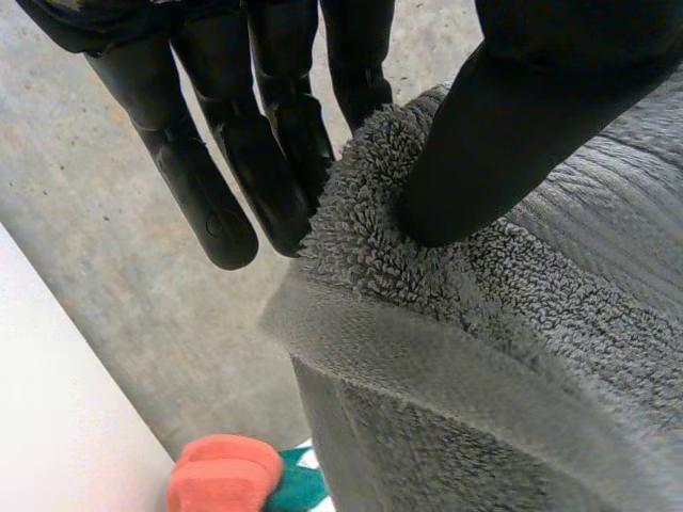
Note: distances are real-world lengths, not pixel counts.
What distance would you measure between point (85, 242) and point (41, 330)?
0.147m

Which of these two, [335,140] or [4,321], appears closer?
[4,321]

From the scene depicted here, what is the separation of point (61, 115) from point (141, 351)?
1.211 ft

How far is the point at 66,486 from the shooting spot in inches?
16.49

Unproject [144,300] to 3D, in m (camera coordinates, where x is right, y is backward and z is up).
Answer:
(-0.304, -0.641, -0.063)

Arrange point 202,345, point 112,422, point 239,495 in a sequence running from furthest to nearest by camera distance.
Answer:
point 202,345
point 112,422
point 239,495

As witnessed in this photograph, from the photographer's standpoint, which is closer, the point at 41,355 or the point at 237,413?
the point at 41,355

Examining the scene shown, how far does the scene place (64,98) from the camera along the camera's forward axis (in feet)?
1.993

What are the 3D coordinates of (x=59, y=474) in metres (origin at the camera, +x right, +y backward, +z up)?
(-0.287, -0.420, -0.218)

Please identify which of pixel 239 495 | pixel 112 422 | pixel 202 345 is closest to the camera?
pixel 239 495

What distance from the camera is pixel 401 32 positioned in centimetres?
69.3

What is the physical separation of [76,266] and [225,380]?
0.284 metres

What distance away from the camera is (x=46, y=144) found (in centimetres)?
60.6

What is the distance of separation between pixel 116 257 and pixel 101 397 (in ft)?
0.663

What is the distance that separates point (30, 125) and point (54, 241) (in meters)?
0.171

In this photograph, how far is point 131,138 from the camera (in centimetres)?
62.6

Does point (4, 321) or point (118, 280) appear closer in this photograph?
point (4, 321)

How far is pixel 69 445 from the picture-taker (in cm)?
45.7

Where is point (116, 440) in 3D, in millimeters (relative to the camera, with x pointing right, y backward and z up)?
(-295, -543, -236)

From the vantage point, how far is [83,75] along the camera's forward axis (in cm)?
61.0

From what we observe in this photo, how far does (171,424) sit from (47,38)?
602 mm

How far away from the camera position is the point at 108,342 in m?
0.634

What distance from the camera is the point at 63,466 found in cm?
43.1
